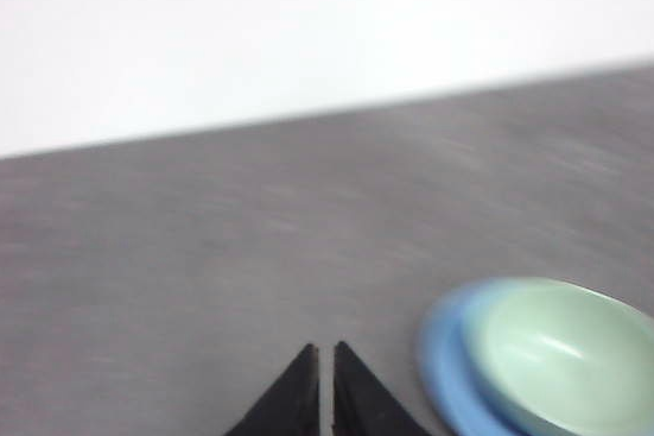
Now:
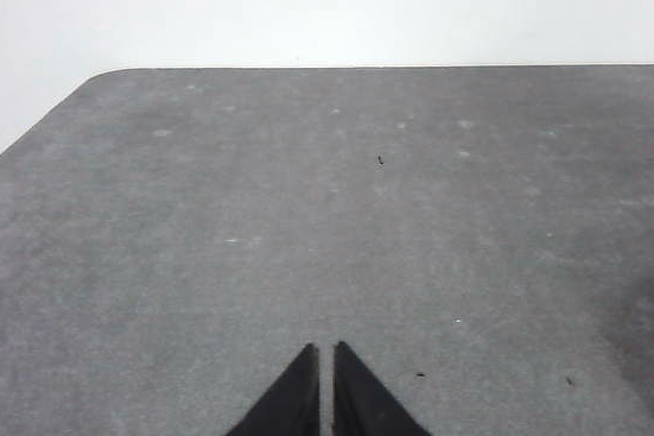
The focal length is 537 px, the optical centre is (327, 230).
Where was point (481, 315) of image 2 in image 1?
hidden
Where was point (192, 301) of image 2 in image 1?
[63, 428]
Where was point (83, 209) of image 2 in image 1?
out of view
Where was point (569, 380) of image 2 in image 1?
hidden
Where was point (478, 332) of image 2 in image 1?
hidden
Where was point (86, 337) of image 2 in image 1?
out of view
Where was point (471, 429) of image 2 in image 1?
out of view
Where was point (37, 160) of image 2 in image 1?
out of view
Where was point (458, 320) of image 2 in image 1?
hidden
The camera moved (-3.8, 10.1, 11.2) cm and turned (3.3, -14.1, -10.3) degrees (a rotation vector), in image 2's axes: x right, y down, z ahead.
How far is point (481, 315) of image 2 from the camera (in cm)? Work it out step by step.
Same point in image 1: hidden, so can't triangulate
Depth by eye ~ 30.9 cm
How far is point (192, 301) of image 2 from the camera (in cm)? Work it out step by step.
Same point in image 1: (63, 428)
Lens distortion: small
With the camera's turn undone = (63, 428) rotated by (-3.3, 14.1, 10.3) degrees = (178, 408)
Disparity in y = 408 - 301 = 107 px
Pixels from centre = 408 - 230 = 178 px
Depth = (focal length * move down - pixels from centre * move ahead) / disparity = (537 * 10.1 - 178 * 11.2) / 107 = (5423.7 - 1993.6) / 107 = 3430.1 / 107 = 32.1 cm
